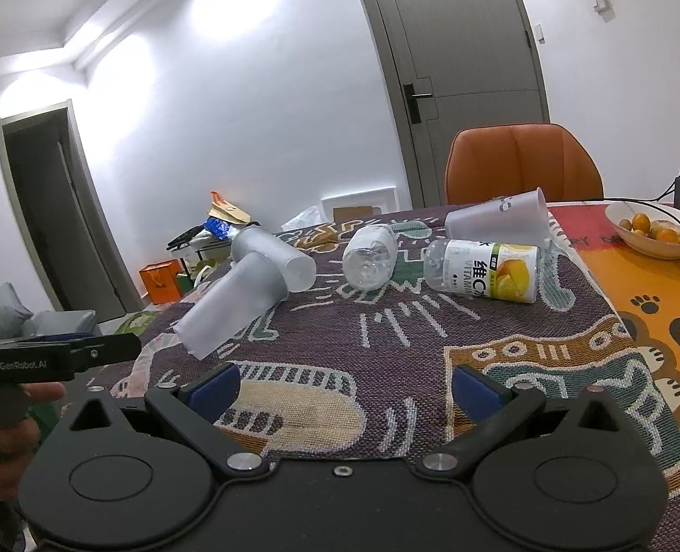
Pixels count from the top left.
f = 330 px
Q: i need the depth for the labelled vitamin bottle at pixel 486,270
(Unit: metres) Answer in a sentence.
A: From where the picture was taken, the labelled vitamin bottle at pixel 486,270 is about 0.318 metres away.
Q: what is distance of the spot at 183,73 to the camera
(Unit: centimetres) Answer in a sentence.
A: The camera sees the spot at 183,73 at a depth of 176.3 centimetres.
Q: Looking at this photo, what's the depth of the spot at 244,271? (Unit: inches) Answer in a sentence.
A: From the lens, the spot at 244,271 is about 16.3 inches away.
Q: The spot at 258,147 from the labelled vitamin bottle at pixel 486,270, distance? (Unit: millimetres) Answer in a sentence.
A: The direct distance between the spot at 258,147 and the labelled vitamin bottle at pixel 486,270 works out to 1898 millimetres.
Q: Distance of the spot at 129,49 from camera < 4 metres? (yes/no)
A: Yes.
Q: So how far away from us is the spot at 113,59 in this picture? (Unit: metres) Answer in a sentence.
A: The spot at 113,59 appears at a camera distance of 1.772 metres.
